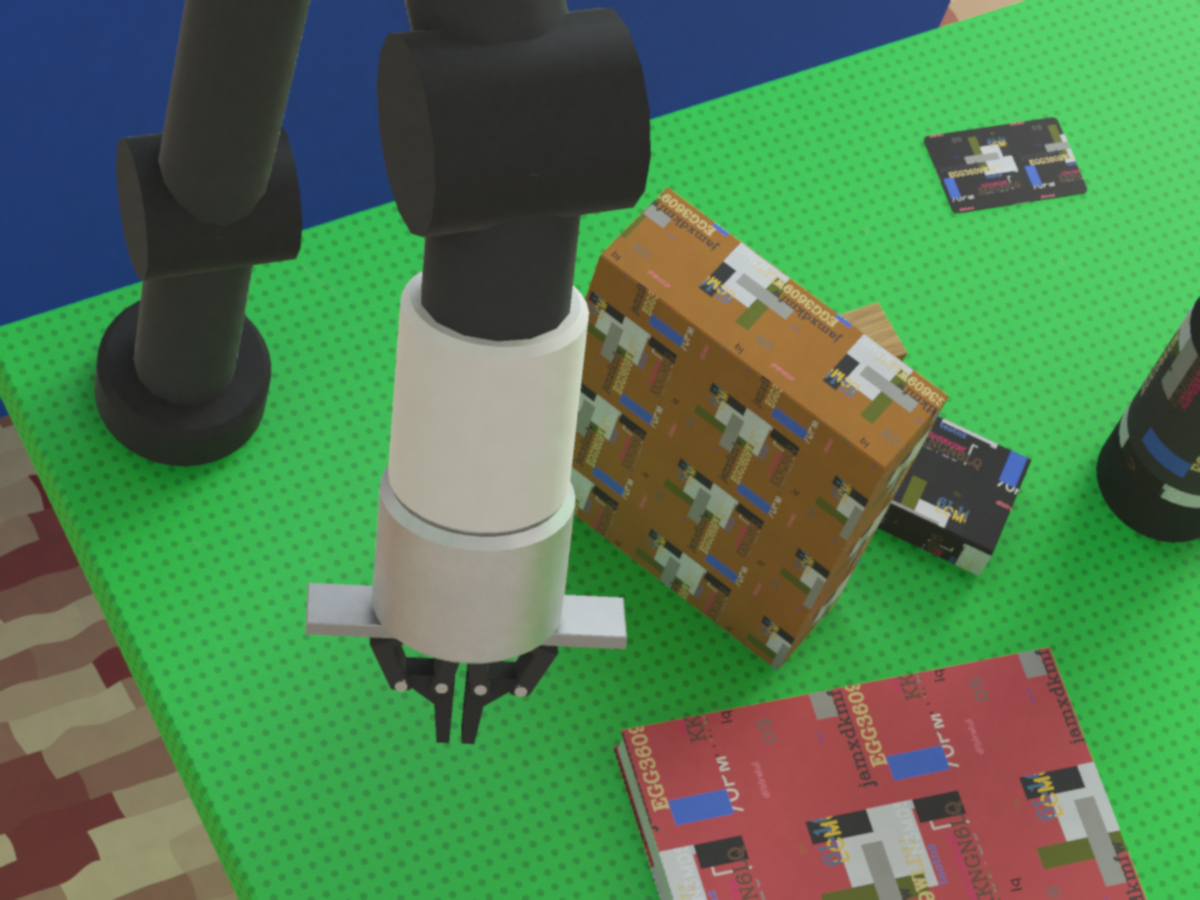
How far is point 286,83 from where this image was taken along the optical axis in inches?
54.81

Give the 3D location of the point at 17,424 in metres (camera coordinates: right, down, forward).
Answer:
(-0.302, -0.013, 1.662)

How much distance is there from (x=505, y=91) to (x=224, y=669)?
2.065ft

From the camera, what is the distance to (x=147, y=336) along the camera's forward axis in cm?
158.6

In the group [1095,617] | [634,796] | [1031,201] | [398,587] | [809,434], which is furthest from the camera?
[1031,201]

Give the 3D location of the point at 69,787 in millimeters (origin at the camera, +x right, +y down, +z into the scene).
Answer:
(-373, 237, 2249)

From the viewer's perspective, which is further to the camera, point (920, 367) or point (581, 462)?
point (920, 367)

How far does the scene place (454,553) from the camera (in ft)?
3.670

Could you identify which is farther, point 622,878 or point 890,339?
point 890,339

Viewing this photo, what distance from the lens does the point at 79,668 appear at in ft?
7.532

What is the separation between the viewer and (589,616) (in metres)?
1.180

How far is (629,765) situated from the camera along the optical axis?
1.594m

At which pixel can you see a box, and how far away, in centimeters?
(956,496), 168.9 centimeters

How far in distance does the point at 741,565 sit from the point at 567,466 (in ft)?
1.593

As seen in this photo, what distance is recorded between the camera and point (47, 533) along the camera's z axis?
2344mm

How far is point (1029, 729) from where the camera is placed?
5.367 feet

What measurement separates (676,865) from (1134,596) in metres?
0.316

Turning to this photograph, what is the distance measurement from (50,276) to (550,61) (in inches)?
49.91
